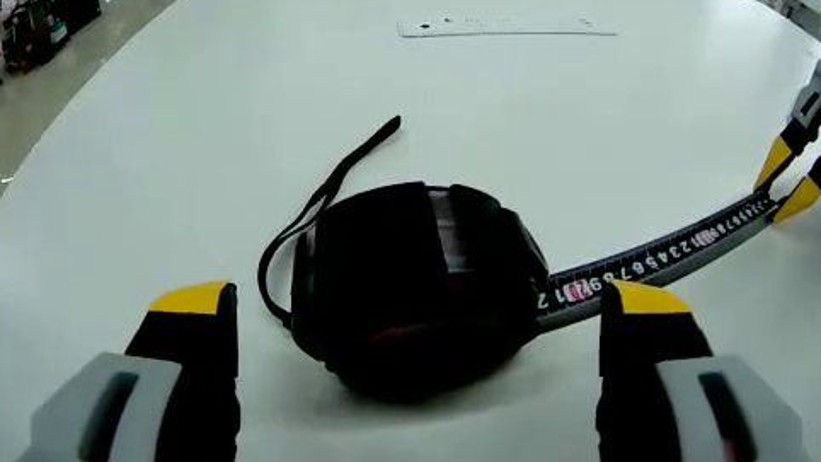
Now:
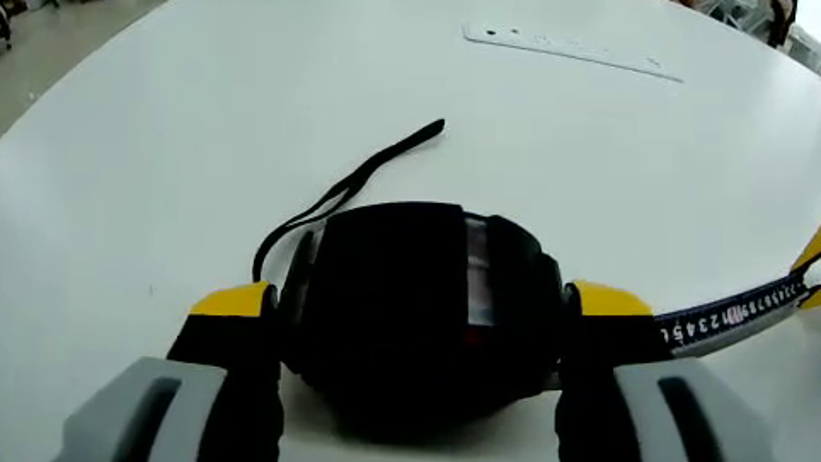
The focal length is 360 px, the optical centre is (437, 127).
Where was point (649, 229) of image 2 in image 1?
[610, 176]
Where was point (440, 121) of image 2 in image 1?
[396, 118]
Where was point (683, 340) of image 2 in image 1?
[659, 266]
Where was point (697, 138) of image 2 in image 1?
[641, 85]
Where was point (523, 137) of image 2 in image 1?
[474, 116]
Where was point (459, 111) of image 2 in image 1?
[411, 106]
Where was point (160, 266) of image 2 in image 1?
hidden
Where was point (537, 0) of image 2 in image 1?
out of view
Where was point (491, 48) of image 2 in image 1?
[428, 40]
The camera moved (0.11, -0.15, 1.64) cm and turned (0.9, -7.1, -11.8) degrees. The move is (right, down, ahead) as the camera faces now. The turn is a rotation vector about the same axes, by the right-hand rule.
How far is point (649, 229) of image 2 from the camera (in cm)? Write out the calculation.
Match in image 1: (610, 176)
Lens distortion: too large to triangulate
Depth: about 20.2 cm
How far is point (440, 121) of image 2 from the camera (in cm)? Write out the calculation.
Match in image 1: (396, 118)
Lens distortion: small
Without the rotation = (396, 118) rotated by (-0.9, 7.1, 11.8) degrees = (443, 120)
Disparity in x = 443 - 440 = 3 px, too small to triangulate
Depth: about 25.0 cm
